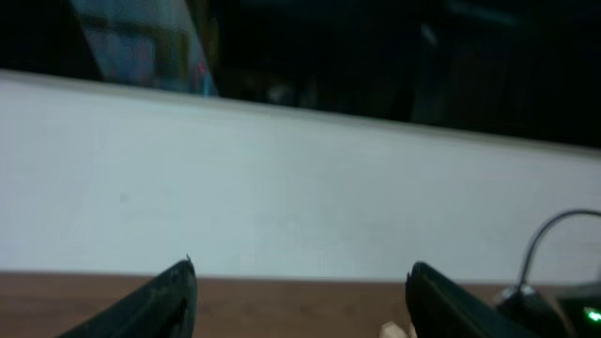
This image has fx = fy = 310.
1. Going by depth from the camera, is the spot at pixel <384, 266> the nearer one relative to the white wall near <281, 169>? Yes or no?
no
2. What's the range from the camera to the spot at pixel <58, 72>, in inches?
approx. 21.4 in
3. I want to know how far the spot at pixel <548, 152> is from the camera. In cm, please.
approx. 74.7 cm
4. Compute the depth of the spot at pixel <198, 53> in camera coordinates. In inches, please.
approx. 22.8 in
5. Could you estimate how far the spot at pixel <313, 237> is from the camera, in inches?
approx. 26.7 in
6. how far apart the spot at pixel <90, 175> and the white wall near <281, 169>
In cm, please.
approx. 35.9 cm
